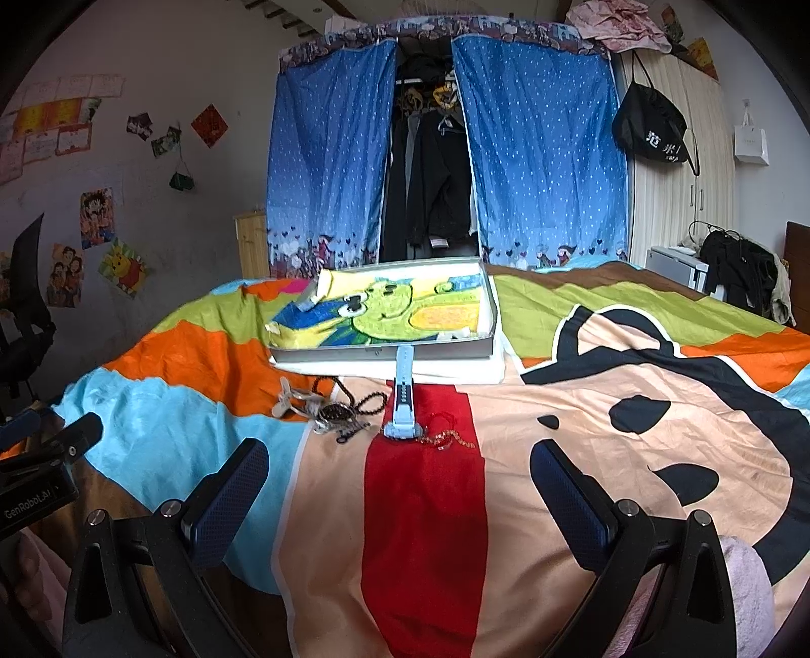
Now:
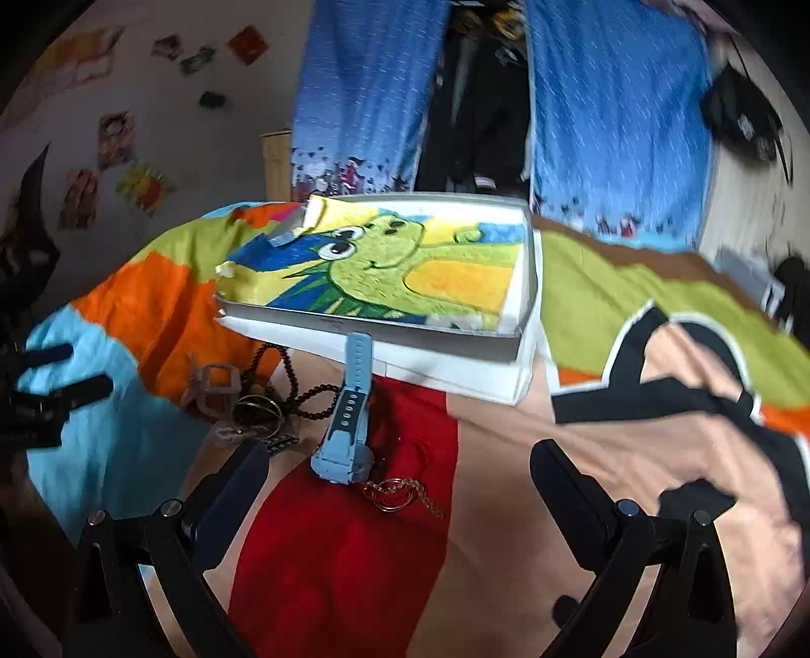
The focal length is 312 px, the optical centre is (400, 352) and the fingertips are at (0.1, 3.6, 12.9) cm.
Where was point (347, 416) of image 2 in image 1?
[405, 397]
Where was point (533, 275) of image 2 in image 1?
[493, 305]
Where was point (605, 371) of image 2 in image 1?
[553, 353]
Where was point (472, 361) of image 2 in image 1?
[466, 360]
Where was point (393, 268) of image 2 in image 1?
[399, 316]
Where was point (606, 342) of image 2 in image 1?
[550, 336]
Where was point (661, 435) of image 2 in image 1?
[601, 381]
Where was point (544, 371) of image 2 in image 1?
[512, 362]
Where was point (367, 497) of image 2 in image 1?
[425, 445]
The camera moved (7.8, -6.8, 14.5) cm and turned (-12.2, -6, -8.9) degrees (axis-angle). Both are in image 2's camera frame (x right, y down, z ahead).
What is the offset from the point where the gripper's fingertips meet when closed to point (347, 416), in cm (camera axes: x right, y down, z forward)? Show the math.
In image 1: (405, 397)
Lens distortion: small
Corrected for the turn = (405, 397) rotated by (12.2, 6, 8.9) degrees = (436, 333)
Parallax in x = 436 - 347 = 89 px
Pixels from centre = 436 - 400 = 36 px
Depth = (focal length * move right - pixels from centre * move ahead) / parallax = (312 * 7.8 - 36 * 14.5) / 89 = (2433.6 - 522) / 89 = 1911.6 / 89 = 21.5 cm
Right of the camera = (x - centre x) * depth / focal length = (347 - 400) * 21.5 / 312 = -3.7 cm
Down from the camera = (y - centre y) * depth / focal length = (416 - 352) * 21.5 / 312 = 4.4 cm
From the fingertips = (right, down, depth) - fingertips = (-3.7, 4.4, 21.5) - (0.1, 3.6, 12.9) = (-3.8, 0.8, 8.6) cm
If I closed now, would that point be between the fingertips? no
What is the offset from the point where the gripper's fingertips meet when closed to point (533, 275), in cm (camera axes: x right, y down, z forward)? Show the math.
In image 1: (493, 305)
Lens distortion: too large to triangulate
Estimated depth ~ 28.1 cm
Right of the camera ~ 13.1 cm
Down from the camera ~ -7.6 cm
From the fingertips = (right, down, depth) - fingertips = (13.1, -7.6, 28.1) - (0.1, 3.6, 12.9) = (13.0, -11.2, 15.2) cm
If I closed now, would that point be between the fingertips? no
